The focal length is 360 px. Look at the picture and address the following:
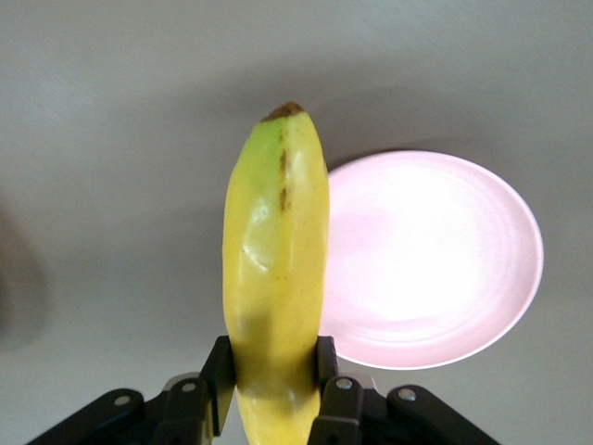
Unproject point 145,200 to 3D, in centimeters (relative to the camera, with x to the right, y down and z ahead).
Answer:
(-13.2, -2.0, 30.6)

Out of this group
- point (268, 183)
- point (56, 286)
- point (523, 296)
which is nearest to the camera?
point (268, 183)

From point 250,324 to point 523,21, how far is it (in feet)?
0.780

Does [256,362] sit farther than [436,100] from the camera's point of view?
No

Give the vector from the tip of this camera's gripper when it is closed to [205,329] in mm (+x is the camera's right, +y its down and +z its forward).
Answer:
(-84, 48, 200)

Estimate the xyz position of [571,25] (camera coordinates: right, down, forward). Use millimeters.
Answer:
(163, -119, 214)

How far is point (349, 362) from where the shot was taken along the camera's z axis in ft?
1.168

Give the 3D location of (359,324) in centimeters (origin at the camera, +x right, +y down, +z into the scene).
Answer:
(5.5, 9.0, 32.0)

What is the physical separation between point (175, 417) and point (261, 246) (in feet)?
0.183

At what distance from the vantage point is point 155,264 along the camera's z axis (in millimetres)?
335

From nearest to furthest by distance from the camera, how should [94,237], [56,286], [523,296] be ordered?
[523,296] → [94,237] → [56,286]

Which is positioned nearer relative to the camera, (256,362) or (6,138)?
(256,362)

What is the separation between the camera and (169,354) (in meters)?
0.388

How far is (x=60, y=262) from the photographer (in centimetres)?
35.0

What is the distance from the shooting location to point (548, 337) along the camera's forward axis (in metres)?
0.314

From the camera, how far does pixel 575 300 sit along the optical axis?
295 mm

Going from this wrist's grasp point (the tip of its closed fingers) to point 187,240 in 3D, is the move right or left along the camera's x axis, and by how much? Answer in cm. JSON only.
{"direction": "left", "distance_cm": 8.8}

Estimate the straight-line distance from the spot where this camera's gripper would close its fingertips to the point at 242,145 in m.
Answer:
0.165

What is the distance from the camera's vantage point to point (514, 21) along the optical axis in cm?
21.6

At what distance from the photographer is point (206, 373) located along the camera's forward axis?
0.416 feet

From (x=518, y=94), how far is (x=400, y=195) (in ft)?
0.327

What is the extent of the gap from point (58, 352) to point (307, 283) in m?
0.418

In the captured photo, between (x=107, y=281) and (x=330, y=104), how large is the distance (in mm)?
273

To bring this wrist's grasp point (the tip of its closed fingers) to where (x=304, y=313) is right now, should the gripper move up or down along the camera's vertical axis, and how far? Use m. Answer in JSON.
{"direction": "up", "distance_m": 0.027}

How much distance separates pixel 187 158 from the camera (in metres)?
0.283

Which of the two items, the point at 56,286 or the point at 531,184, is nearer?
the point at 531,184

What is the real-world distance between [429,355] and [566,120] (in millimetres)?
213
